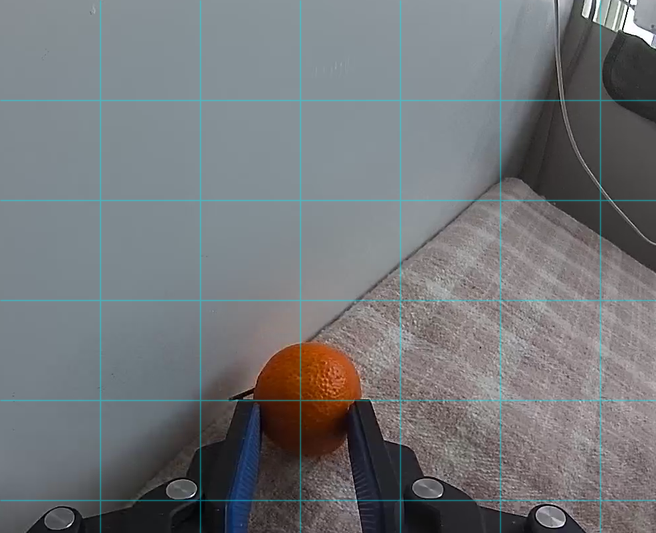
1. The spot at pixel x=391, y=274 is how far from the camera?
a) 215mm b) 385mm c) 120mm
a
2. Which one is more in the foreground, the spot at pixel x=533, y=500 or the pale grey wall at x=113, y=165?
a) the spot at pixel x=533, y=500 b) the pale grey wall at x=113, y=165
b
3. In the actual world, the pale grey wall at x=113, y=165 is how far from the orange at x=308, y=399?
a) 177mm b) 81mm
b
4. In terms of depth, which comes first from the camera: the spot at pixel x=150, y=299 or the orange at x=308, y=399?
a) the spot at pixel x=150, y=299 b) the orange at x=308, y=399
a
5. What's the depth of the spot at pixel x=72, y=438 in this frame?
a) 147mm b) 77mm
b
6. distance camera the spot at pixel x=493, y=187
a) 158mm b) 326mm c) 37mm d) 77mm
b
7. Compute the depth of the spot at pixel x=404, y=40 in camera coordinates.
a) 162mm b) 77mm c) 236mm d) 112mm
d
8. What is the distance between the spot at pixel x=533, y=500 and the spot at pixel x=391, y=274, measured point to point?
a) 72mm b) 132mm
b
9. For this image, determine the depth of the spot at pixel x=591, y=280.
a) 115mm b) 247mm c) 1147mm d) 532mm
b
